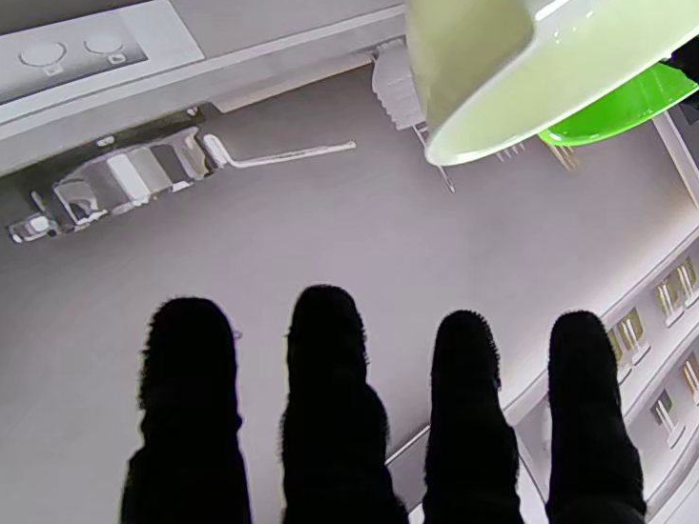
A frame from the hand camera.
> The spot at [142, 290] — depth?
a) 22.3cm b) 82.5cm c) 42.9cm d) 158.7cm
c) 42.9cm
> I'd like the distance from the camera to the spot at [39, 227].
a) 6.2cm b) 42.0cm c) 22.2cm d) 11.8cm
b) 42.0cm
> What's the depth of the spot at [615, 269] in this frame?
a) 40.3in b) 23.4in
b) 23.4in
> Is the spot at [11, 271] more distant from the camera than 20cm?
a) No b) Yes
b) Yes
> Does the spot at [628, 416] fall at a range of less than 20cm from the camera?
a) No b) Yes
a) No
